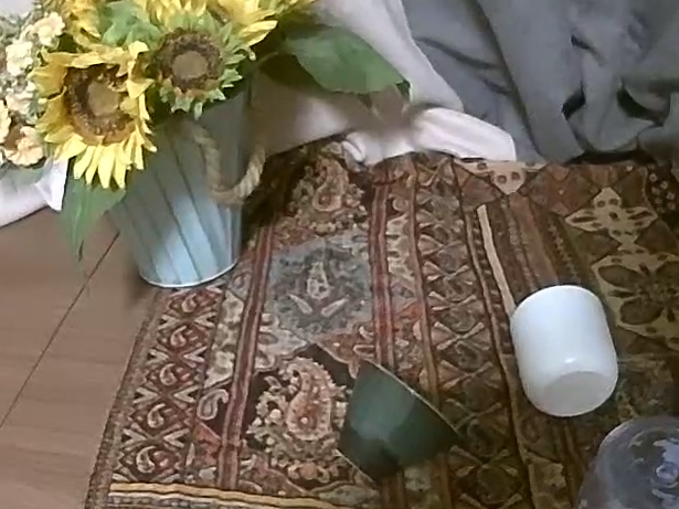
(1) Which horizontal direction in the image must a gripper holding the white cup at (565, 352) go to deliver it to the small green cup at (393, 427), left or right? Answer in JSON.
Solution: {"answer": "left"}
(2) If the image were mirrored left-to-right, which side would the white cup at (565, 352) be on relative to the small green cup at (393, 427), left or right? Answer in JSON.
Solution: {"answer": "left"}
